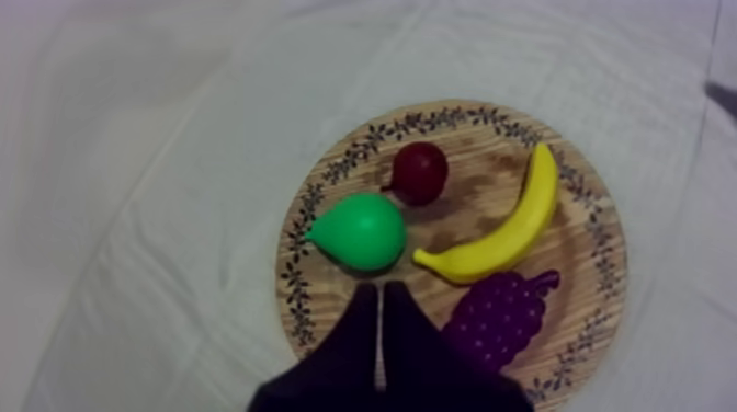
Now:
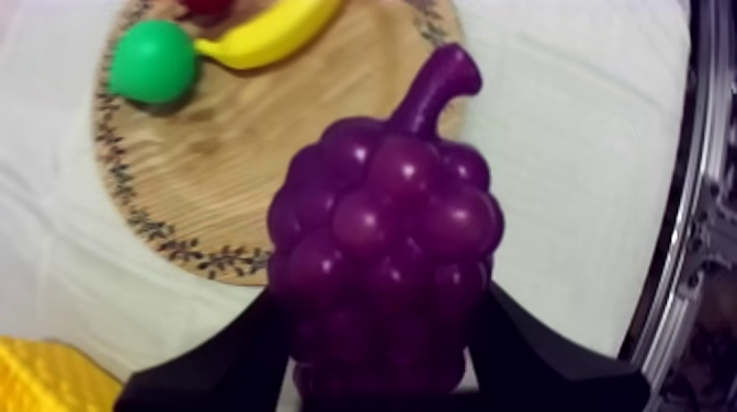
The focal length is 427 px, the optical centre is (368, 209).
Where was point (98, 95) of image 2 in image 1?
[288, 233]
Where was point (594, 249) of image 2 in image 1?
out of view
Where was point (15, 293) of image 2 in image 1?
[144, 372]
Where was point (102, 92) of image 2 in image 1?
[293, 232]
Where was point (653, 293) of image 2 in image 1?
out of view
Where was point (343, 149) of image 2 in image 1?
moved
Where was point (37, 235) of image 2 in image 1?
[187, 332]
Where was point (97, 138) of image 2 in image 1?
[281, 274]
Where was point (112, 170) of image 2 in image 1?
[292, 310]
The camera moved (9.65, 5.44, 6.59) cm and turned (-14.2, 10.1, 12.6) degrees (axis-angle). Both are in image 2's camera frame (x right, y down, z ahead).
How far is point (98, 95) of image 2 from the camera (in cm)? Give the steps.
Match in image 1: (288, 233)
Lens distortion: too large to triangulate
Depth by eye ~ 32.6 cm
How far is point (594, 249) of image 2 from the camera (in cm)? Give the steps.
Match in image 1: out of view, so can't triangulate
Depth by eye ~ 28.7 cm
